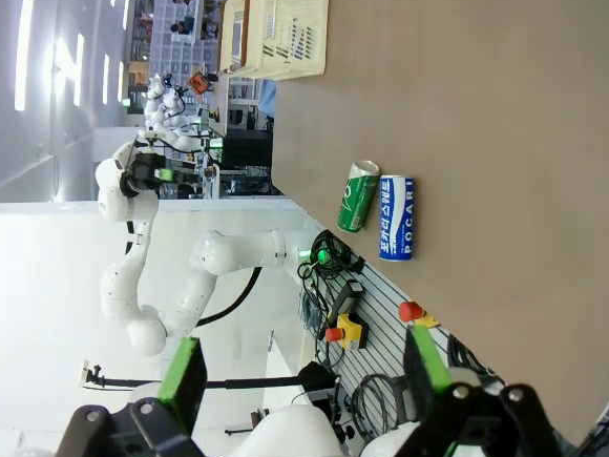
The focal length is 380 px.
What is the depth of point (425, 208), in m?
0.554
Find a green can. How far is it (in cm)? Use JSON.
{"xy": [359, 196], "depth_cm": 67.9}
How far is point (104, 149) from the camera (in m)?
5.528
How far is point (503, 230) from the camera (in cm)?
40.5
